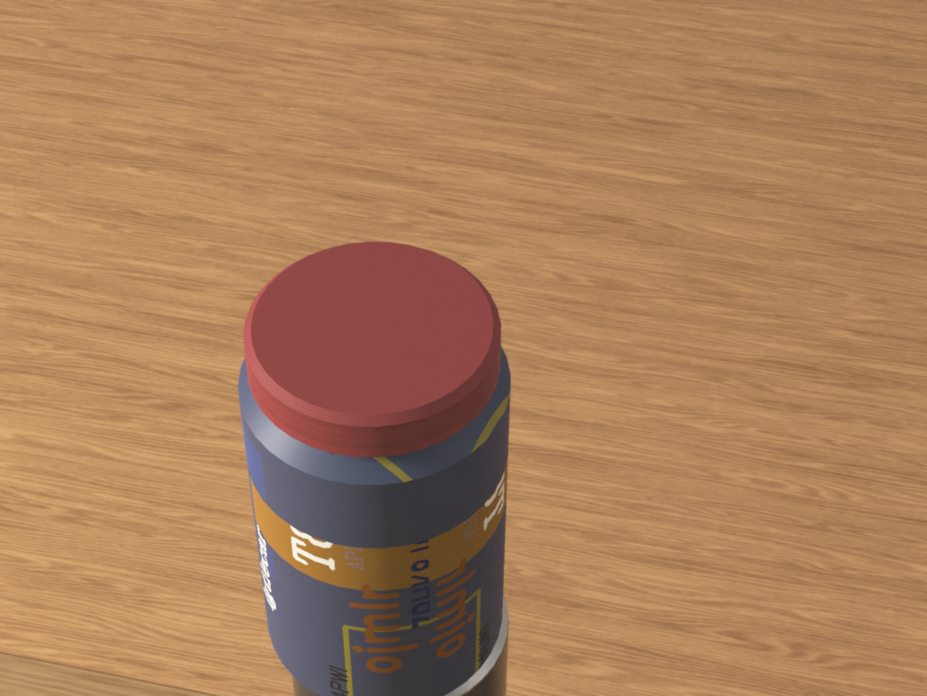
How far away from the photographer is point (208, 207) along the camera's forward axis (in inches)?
76.29

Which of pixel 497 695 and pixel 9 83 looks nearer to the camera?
pixel 497 695

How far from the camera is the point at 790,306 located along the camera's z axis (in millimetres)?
1837

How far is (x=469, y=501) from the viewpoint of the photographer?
0.449 m

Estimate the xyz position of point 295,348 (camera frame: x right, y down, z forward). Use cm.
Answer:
(-4.1, 0.0, 43.2)

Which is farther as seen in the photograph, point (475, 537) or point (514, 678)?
point (514, 678)

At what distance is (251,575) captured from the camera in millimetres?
1598

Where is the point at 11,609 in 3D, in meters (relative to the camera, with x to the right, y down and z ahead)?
(-0.396, 0.229, 1.572)

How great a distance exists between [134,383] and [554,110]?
1.980ft

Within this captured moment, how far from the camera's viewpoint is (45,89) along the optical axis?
2079mm

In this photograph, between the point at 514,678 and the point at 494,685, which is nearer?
the point at 494,685

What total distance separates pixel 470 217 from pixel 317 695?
142.9 centimetres

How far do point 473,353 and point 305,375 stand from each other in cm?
4.1

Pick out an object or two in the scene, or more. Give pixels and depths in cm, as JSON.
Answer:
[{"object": "jar", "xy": [378, 468], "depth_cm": 42.9}]

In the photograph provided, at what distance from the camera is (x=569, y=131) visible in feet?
6.663

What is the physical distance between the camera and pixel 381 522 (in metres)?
0.439

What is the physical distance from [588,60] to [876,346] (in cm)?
53.9

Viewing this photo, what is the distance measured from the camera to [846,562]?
1.612 m
